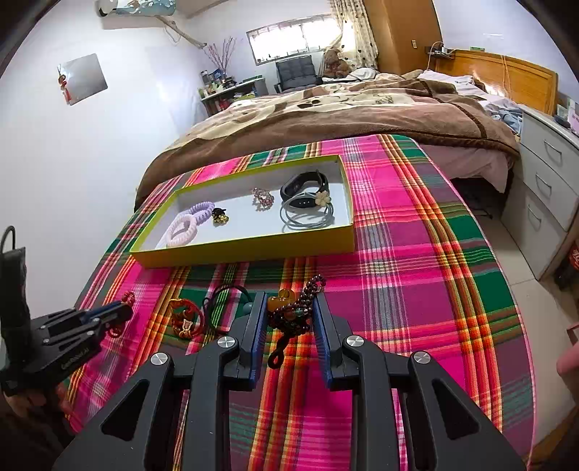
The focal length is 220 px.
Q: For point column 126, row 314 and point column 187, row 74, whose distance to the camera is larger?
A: point column 187, row 74
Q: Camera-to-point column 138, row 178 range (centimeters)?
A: 143.9 centimeters
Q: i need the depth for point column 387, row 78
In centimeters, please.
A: 108.3 centimeters
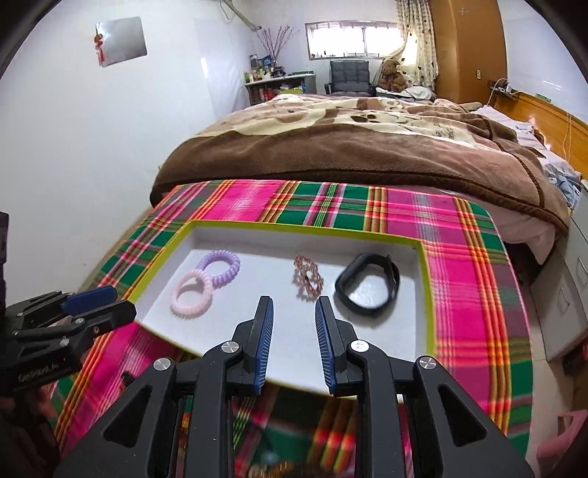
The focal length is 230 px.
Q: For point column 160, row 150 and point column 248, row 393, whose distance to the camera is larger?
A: point column 160, row 150
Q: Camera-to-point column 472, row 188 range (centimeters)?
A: 47.0 centimeters
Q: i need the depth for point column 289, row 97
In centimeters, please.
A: 141.7 centimeters
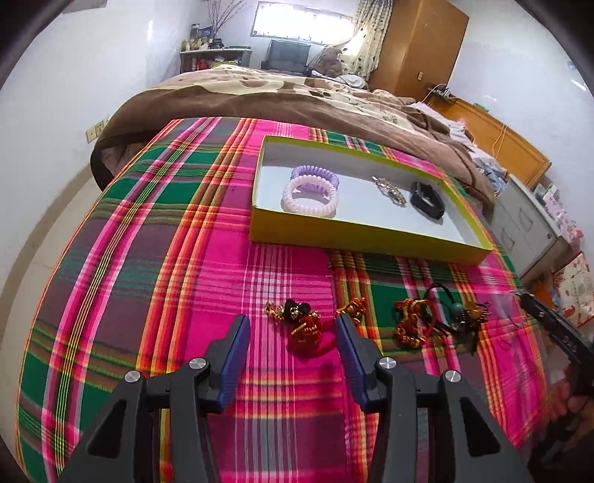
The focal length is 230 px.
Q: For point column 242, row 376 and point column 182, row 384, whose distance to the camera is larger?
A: point column 242, row 376
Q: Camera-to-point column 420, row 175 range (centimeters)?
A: 28.8 centimeters
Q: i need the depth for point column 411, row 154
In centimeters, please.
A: 66.7 centimeters
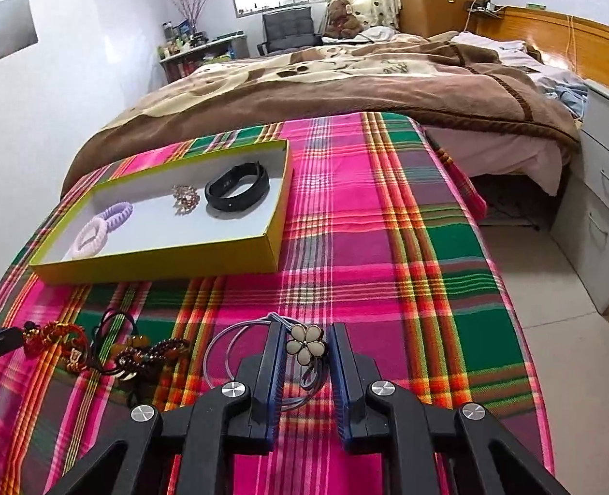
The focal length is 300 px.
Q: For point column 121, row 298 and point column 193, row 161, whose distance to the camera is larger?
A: point column 193, row 161
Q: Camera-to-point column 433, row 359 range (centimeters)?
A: 13.5 centimeters
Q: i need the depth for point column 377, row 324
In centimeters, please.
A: 15.8 centimeters
